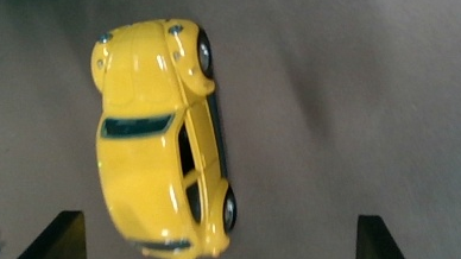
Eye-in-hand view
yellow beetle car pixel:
x=160, y=139
